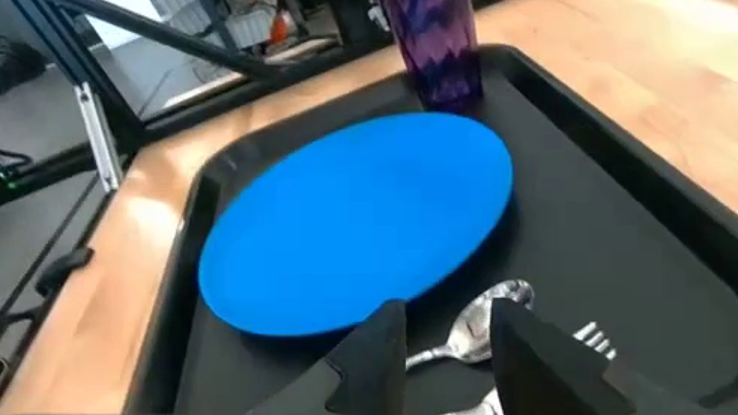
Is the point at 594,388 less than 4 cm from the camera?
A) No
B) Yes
A)
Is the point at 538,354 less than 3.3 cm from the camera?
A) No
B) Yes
A)
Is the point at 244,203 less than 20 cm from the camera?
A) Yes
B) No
B)
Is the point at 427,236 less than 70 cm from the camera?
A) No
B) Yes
B)
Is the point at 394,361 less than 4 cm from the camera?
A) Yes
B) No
B)
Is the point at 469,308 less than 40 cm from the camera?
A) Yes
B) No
A)
